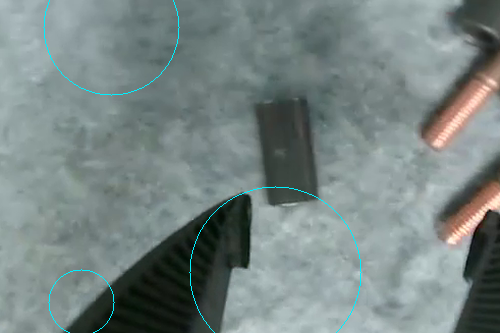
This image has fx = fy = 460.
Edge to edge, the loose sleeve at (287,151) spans 0.016 m.
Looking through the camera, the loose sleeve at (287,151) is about 0.145 m away.
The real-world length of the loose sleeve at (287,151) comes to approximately 0.033 m.
